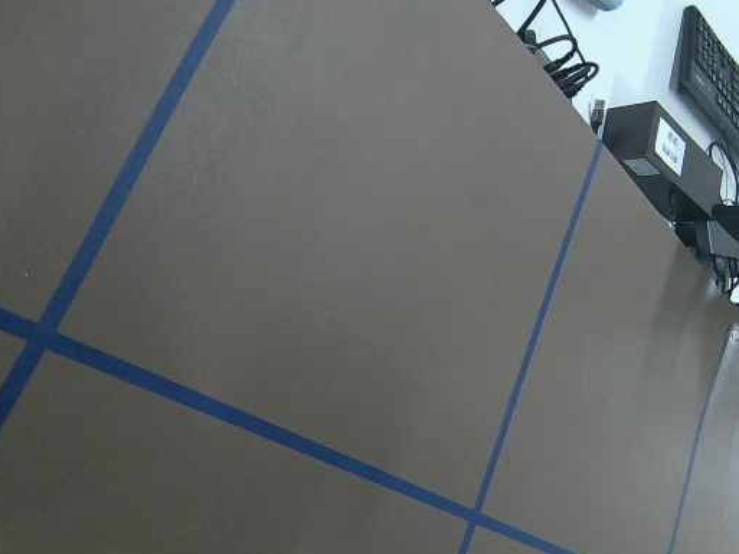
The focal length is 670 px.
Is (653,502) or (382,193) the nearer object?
(382,193)

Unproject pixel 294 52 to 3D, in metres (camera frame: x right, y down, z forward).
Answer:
(-0.050, -0.150, 0.447)

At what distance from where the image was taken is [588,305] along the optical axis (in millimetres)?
693

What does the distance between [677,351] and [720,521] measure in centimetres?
29.6

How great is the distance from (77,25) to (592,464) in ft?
2.043

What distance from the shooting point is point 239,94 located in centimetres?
42.2

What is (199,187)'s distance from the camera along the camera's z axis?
40.6 cm

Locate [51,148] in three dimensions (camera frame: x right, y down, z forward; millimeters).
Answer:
(-166, -67, 351)

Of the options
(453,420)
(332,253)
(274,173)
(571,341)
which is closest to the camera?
(274,173)

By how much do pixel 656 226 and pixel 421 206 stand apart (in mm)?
393

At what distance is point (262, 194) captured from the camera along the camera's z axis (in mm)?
435

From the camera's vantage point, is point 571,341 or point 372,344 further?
point 571,341

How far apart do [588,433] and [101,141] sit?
0.556 metres

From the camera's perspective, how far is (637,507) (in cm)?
77.6

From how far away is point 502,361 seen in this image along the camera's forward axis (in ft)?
1.976

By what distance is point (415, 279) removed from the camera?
1.733ft

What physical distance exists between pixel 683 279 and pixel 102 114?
724 millimetres

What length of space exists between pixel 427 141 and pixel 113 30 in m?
0.249

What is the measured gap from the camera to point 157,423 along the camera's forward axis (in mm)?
394

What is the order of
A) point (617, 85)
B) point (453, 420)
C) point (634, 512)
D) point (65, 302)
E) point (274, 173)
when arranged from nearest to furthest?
point (65, 302) < point (274, 173) < point (453, 420) < point (634, 512) < point (617, 85)

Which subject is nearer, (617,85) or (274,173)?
(274,173)

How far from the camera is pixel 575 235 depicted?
0.673 m

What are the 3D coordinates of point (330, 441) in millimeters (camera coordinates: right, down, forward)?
(-27, 116, 477)
